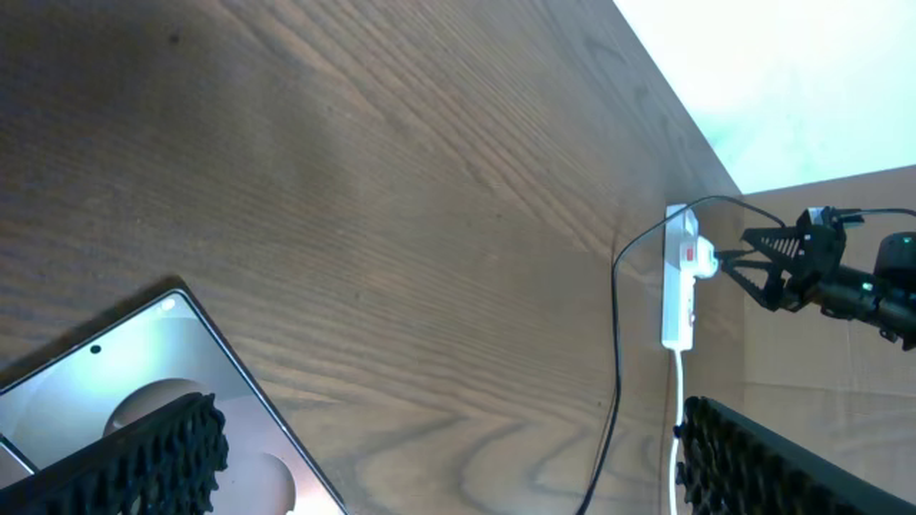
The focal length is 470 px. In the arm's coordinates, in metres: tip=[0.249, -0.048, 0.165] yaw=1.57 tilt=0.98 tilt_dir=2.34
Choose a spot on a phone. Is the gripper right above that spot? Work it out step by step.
Phone: at (161, 356)
Where the gripper would land: (187, 372)
Error right in the picture ~ -0.011 m
Error up in the picture ~ 0.007 m
Picture right, in the arm's axes = (cos(yaw), sin(yaw)) = (cos(1.57), sin(1.57)) = (0.001, 1.000)
Picture up, in the arm's axes = (-sin(yaw), cos(yaw)) = (-1.000, 0.001)
Move = error right * picture right + error up * picture up = -0.011 * (0.001, 1.000) + 0.007 * (-1.000, 0.001) = (-0.007, -0.011) m
New position = tip + move = (0.249, -0.048) + (-0.007, -0.011) = (0.242, -0.059) m
Length of the move = sqrt((-0.007)**2 + (-0.011)**2) = 0.013 m
Lined up (within 0.02 m)? 0.013 < 0.02, so yes
